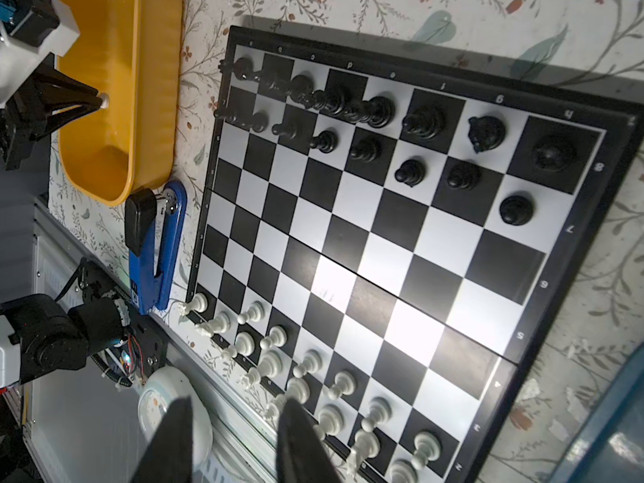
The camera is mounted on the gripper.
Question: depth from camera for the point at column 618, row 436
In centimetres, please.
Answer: 26.9 centimetres.

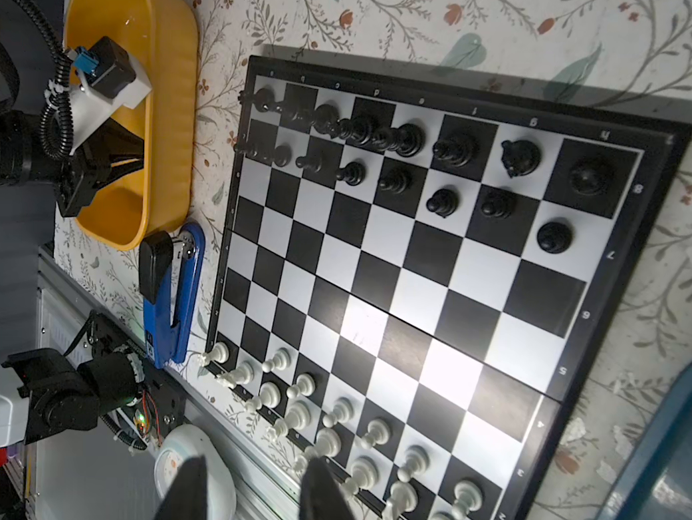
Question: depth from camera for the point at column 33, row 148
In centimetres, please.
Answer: 32.3 centimetres.

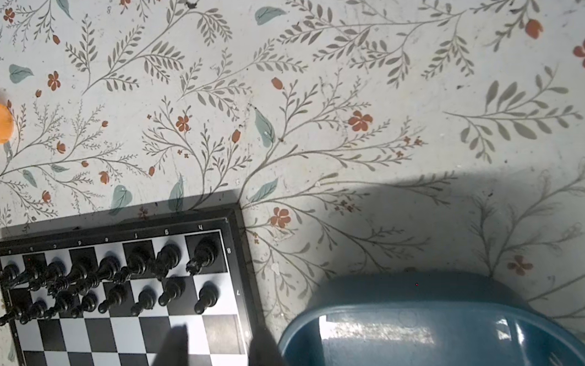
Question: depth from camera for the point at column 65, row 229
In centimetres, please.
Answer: 34.0 centimetres.

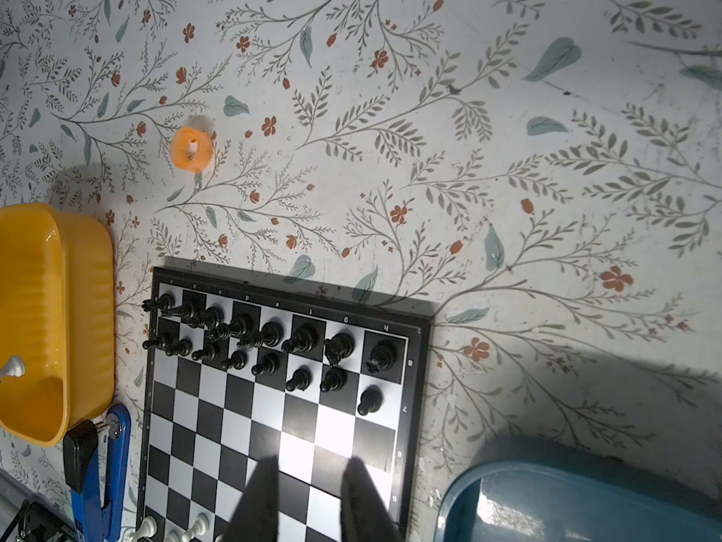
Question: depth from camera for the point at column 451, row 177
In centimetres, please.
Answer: 27.9 centimetres.

